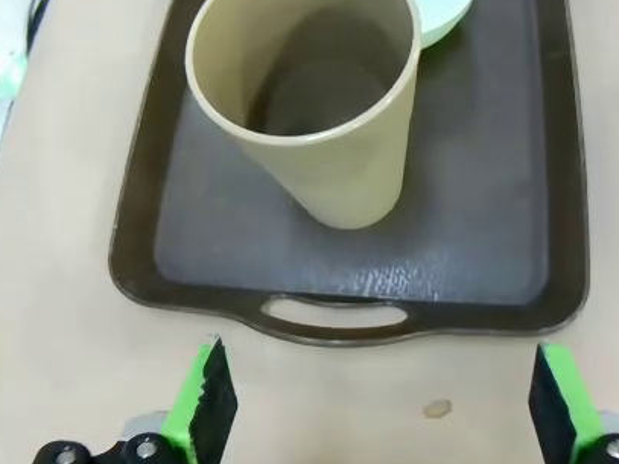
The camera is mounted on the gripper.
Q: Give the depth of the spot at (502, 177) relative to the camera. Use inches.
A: 12.7 in
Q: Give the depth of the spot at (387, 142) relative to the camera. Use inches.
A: 8.4 in
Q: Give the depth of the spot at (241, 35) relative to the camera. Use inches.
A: 9.1 in
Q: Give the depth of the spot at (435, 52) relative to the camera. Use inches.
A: 14.0 in
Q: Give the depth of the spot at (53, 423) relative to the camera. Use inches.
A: 13.4 in
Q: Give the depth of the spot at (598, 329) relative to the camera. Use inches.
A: 11.4 in
